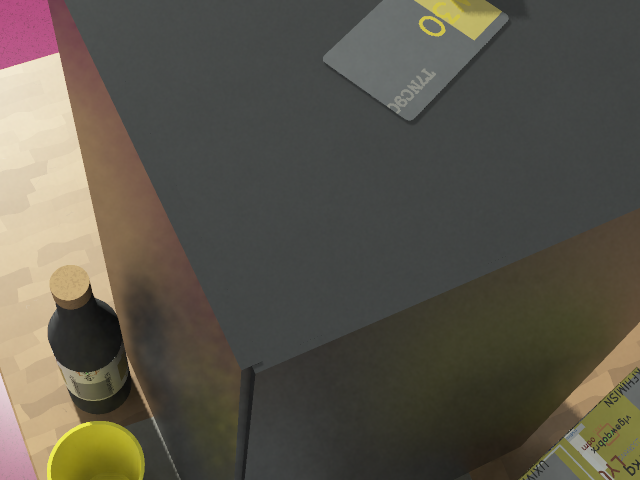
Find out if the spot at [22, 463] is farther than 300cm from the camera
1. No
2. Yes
1

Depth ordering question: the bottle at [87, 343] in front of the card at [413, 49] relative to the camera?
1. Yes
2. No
2

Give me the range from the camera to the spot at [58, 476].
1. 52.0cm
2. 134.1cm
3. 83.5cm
3

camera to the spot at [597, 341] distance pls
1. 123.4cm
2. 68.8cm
2

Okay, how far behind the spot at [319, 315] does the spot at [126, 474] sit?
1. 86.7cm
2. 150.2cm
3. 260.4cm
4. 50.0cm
4

